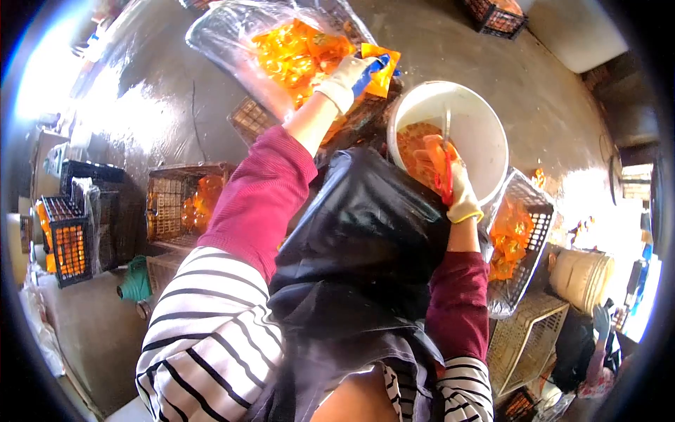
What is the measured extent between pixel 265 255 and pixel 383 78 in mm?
355

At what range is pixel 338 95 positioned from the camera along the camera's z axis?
11.98 inches

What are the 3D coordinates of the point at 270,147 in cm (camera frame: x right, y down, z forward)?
(-8.8, -7.5, 26.3)

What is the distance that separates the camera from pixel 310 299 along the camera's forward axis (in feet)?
0.657

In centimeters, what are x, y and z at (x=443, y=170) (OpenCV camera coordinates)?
(18.3, -6.1, 34.6)

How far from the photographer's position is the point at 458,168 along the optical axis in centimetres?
34.0

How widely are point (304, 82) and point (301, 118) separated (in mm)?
291

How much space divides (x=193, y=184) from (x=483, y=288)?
109.6 cm

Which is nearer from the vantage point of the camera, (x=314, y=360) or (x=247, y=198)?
(x=314, y=360)

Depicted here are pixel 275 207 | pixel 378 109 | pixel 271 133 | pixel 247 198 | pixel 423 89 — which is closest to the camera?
pixel 247 198

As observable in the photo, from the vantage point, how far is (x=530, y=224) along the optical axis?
58.9cm

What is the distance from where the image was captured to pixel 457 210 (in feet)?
1.061

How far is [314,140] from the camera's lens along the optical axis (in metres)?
0.313

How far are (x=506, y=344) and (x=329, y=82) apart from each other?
1205mm

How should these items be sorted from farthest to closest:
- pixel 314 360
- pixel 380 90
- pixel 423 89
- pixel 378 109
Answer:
pixel 378 109
pixel 423 89
pixel 380 90
pixel 314 360

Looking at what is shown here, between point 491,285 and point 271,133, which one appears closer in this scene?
point 271,133

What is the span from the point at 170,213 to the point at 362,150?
89.1cm

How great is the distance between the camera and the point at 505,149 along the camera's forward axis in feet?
1.351

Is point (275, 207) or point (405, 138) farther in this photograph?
point (405, 138)

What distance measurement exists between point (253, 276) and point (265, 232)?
0.171ft

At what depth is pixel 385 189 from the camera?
1.173 feet

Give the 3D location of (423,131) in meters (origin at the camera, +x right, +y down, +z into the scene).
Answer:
(0.289, -0.255, 0.673)

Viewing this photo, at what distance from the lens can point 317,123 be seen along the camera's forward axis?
0.988ft
